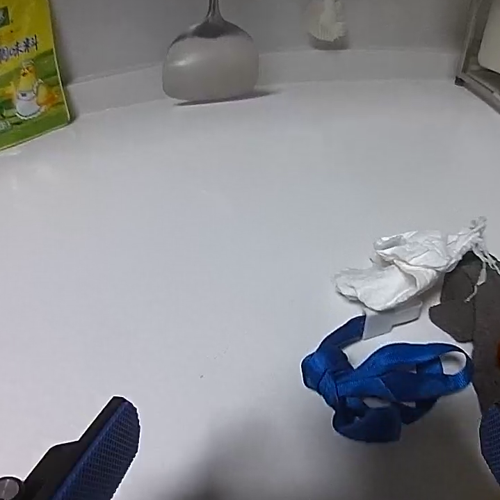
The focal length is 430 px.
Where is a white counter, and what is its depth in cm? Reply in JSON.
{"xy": [102, 270], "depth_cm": 24.9}
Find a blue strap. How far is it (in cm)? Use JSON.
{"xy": [380, 381], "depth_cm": 17.9}
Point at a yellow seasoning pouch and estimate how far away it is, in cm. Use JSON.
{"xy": [5, 68], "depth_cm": 30.9}
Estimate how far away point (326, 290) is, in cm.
25.0
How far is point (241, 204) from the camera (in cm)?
29.9
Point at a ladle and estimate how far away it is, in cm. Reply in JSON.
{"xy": [210, 54], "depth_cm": 34.7}
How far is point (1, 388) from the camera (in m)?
0.185
